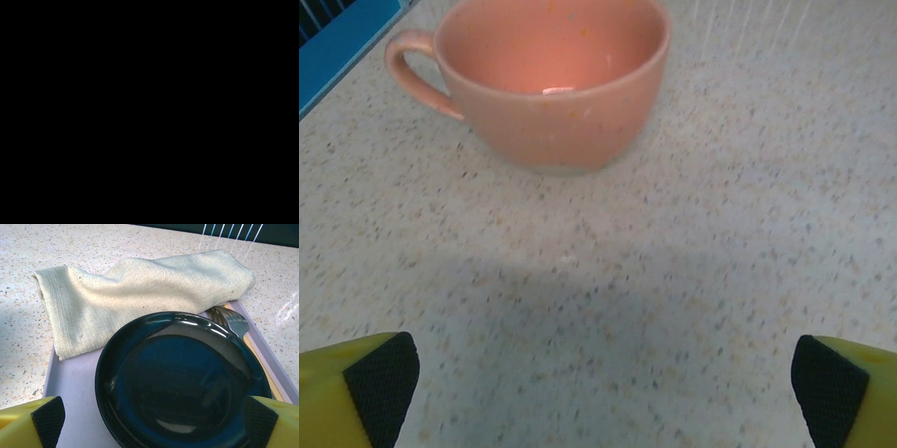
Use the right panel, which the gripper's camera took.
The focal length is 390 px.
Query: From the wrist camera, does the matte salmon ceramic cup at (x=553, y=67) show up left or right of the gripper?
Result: Left
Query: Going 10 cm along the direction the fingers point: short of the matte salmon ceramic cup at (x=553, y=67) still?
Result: Yes
